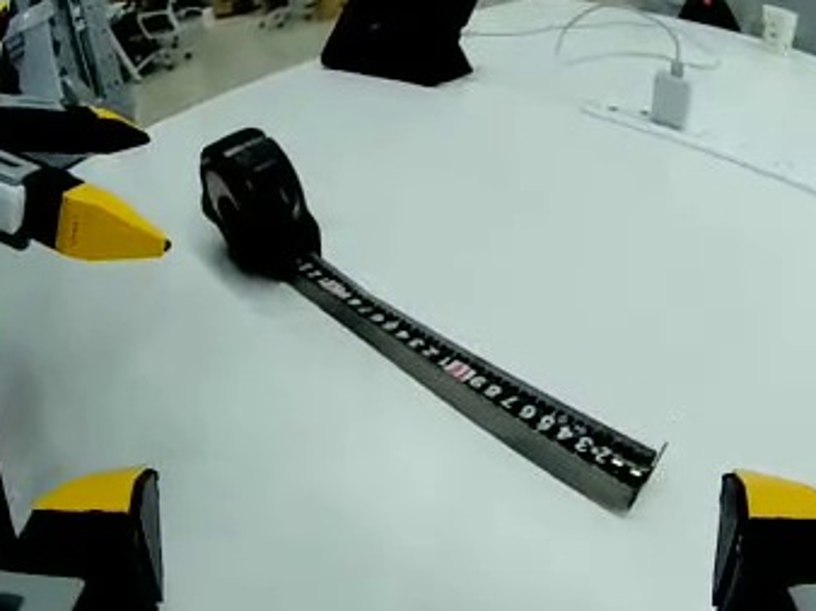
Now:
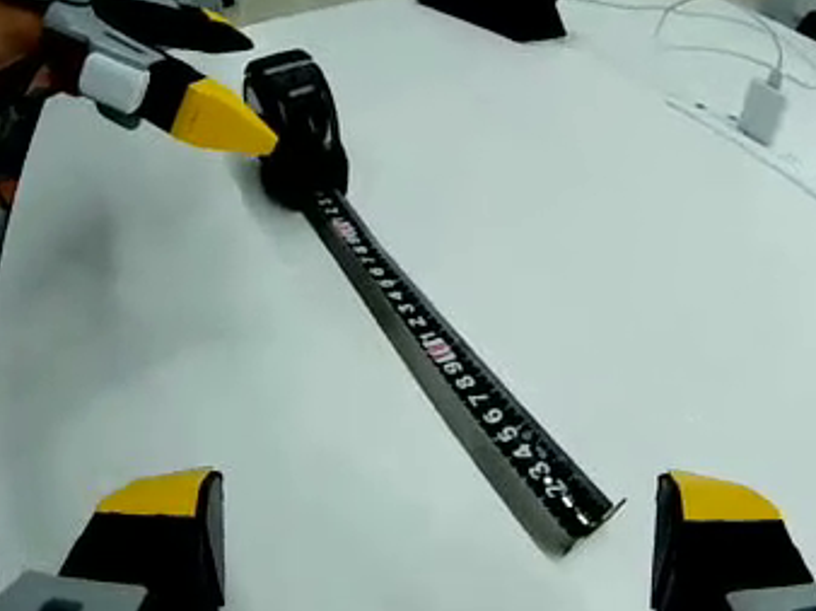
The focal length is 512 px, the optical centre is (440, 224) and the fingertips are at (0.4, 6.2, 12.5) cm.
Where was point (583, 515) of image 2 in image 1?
[634, 468]
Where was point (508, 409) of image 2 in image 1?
[538, 402]
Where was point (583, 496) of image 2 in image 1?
[629, 453]
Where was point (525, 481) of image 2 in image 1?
[576, 456]
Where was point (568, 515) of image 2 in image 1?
[621, 472]
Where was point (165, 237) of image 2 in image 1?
[155, 333]
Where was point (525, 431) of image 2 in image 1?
[560, 416]
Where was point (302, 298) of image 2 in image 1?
[311, 359]
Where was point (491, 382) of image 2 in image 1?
[515, 385]
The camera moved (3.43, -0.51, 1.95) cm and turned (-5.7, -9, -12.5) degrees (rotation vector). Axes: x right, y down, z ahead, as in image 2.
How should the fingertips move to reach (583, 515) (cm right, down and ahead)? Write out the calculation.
Same point in image 1: (634, 468)
Lens distortion: large, but it mostly cancels out here
Corrected for the turn = (634, 468) rotated by (5.7, 9, 12.5) degrees = (665, 467)
Disparity in x = 665 - 583 = 82 px
Pixels from centre = 665 - 440 = 225 px
Depth = (focal length × move right - pixels from centre × move ahead) / disparity = (512 × 3.43 - 225 × 1.95) / 82 = (1756.16 - 438.75) / 82 = 1317.41 / 82 = 16.1 cm
Right of the camera ≈ 5.2 cm
Down from the camera ≈ 10.7 cm
From the fingertips = (right, down, depth) - fingertips = (5.2, 10.7, 16.1) - (0.4, 6.2, 12.5) = (4.8, 4.5, 3.6) cm
Between the fingers? no
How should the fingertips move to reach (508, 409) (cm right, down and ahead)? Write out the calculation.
Same point in image 1: (538, 402)
Lens distortion: small
Corrected for the turn = (538, 402) rotated by (5.7, 9, 12.5) degrees = (583, 378)
Disparity in x = 583 - 508 = 75 px
Pixels from centre = 583 - 440 = 143 px
Depth = (focal length × move right - pixels from centre × move ahead) / disparity = (512 × 3.43 - 143 × 1.95) / 75 = (1756.16 - 278.85) / 75 = 1477.31 / 75 = 19.7 cm
Right of the camera ≈ 2.7 cm
Down from the camera ≈ 7.5 cm
From the fingertips = (right, down, depth) - fingertips = (2.7, 7.5, 19.7) - (0.4, 6.2, 12.5) = (2.3, 1.3, 7.2) cm
Between the fingers? no
